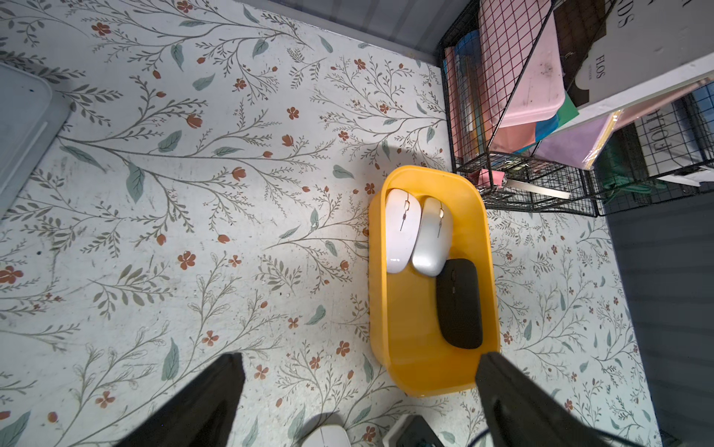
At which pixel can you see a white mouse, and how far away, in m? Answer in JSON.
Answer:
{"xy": [402, 232], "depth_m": 0.322}

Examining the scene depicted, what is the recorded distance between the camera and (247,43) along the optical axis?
33.3 centimetres

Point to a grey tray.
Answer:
[23,127]

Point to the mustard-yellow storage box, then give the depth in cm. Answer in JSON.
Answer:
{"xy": [428, 363], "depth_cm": 31.6}

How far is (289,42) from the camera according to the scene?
356 millimetres

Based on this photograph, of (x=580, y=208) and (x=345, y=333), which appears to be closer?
(x=345, y=333)

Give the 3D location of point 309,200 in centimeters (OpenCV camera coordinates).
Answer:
(-6.0, -2.8, 32.4)

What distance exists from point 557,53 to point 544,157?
13.9 cm

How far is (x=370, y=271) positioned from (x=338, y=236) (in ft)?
0.194

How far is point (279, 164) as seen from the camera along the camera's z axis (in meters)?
0.318

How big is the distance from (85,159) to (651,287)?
3.253 feet

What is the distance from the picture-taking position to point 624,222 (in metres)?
0.580

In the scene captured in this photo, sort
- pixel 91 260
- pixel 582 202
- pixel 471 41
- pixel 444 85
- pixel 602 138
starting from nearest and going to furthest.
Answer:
pixel 91 260
pixel 602 138
pixel 471 41
pixel 444 85
pixel 582 202

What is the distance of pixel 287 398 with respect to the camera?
272 mm

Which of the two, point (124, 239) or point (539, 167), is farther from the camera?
point (539, 167)

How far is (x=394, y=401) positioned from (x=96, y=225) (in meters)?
0.370

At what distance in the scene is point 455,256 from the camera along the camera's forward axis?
37.1 centimetres

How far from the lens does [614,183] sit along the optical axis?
39.6 cm

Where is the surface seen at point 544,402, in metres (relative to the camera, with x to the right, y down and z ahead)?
(0.051, 0.045, 0.068)

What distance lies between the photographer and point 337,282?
0.316 metres
